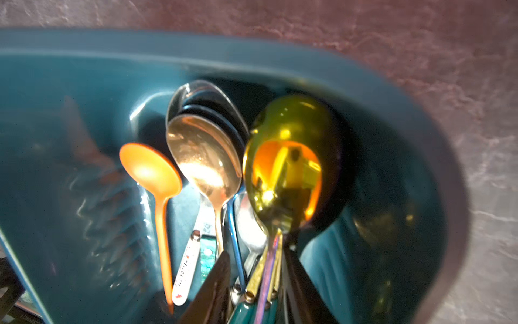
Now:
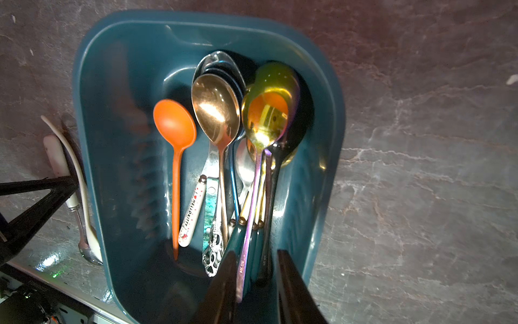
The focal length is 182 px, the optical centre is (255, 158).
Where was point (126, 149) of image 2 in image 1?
[84, 214]
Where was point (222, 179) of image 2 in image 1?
[221, 240]
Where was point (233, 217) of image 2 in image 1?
[237, 282]
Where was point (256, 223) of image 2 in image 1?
[267, 300]
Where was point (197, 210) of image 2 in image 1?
[191, 271]
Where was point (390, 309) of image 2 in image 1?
out of view
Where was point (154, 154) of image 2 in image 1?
[131, 204]
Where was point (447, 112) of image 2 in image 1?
out of view
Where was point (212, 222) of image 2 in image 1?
hidden
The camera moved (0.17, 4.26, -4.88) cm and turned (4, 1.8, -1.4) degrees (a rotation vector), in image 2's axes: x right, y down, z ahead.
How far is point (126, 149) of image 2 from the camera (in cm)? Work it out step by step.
Match in image 1: (84, 214)
Lens distortion: small
Corrected for the turn = (84, 214) rotated by (-4, -1.8, 1.4) degrees = (67, 226)
Shift in y = 226 - 149 = 77 px
Pixels from centre = 226 - 158 = 68 px
Depth = (focal length * move down - pixels from centre * move ahead) / shift = (182 * 4.26 - 68 * (-4.88)) / 77 = (775.32 - (-331.84)) / 77 = 1107.16 / 77 = 14.4 cm
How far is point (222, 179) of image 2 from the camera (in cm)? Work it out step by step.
Match in image 1: (221, 240)
Lens distortion: small, but non-square pixels can throw off triangulation
Estimated depth ≈ 16.6 cm
